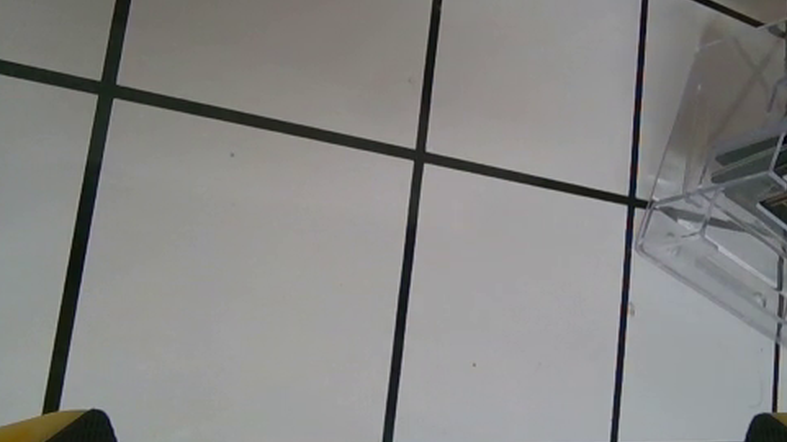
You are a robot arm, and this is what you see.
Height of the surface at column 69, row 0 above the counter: 0.000 m
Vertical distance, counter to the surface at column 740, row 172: 0.040 m
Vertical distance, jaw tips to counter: 0.114 m
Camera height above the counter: 0.199 m
